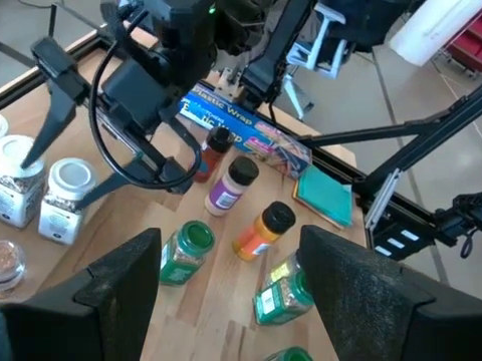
> If I put my fingers on the left side of the white-capped spice jar at (71,173), from the camera's view, are they between the white-capped spice jar at (71,173) and the green-lidded jar at (190,244)?
[a] no [b] yes
[a] no
> If a printer prints this photo starting from its bottom edge, which of the green-lidded jar at (190,244) or the white-capped spice jar at (71,173) gets printed first?
[a] the white-capped spice jar [b] the green-lidded jar
[b] the green-lidded jar
> With a gradient filter shading the lower part of the frame, which of the white-capped spice jar at (71,173) or the green-lidded jar at (190,244) receives heavier shading?
[a] the green-lidded jar [b] the white-capped spice jar
[a] the green-lidded jar
> With pixel columns counted from the left edge, is the centre column minus the white-capped spice jar at (71,173)'s column positive or negative?
[a] negative [b] positive
[b] positive
